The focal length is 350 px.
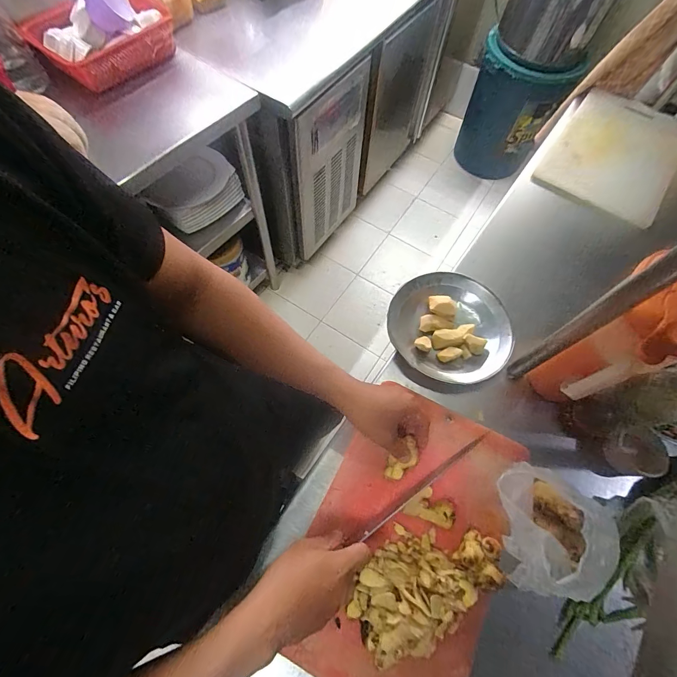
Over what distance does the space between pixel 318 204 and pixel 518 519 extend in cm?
111.4

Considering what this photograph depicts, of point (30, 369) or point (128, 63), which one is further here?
point (128, 63)

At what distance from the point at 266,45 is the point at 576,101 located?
0.909 metres

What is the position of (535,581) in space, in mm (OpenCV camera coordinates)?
(221, 272, 389)

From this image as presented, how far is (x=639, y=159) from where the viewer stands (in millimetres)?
721

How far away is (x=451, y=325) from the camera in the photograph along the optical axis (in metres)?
0.568

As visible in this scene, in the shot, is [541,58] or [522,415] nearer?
[522,415]

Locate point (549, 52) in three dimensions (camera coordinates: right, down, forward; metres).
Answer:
(0.906, -1.225, 1.490)

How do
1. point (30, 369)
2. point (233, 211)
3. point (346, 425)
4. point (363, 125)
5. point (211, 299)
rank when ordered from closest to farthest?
point (30, 369)
point (211, 299)
point (346, 425)
point (233, 211)
point (363, 125)

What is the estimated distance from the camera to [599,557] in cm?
38.4

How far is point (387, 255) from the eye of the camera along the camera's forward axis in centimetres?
159.1

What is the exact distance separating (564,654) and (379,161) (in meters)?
1.702

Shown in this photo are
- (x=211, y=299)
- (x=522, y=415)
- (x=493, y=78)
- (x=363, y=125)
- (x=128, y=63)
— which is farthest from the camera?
(x=493, y=78)

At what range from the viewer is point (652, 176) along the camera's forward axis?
693 millimetres

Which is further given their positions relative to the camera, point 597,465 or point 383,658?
point 597,465

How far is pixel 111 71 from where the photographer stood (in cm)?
77.8

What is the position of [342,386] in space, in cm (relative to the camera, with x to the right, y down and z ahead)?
(0.4, 5.6, 41.0)

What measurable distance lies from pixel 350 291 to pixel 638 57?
106.7 cm

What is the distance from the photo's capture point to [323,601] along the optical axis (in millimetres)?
346

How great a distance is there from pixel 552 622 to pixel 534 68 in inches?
69.58

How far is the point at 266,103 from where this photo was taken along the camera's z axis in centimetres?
88.3

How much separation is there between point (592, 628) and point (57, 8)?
1.531 meters

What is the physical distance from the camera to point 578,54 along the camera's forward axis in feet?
4.720
